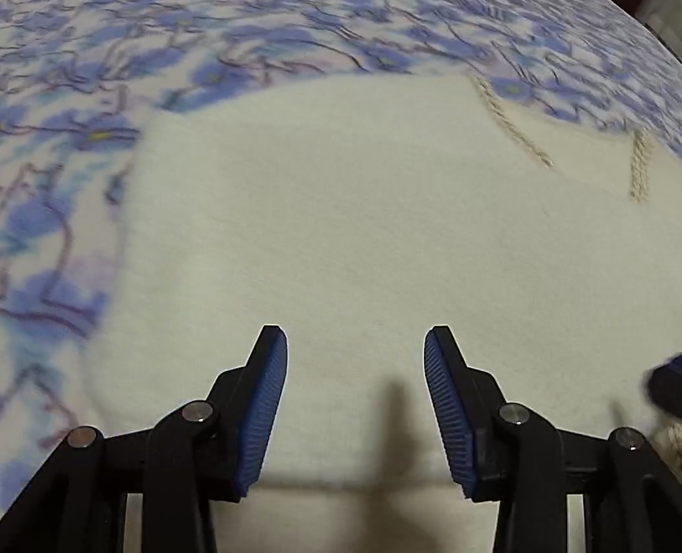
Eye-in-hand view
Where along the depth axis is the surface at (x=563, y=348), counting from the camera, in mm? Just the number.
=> 173
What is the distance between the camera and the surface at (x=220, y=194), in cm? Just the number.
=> 18.7
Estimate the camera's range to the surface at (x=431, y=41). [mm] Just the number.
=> 343
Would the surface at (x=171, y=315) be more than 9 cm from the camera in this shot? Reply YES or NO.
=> YES
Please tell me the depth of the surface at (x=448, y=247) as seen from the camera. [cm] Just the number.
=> 19.7
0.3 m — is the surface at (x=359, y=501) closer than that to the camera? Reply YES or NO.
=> YES
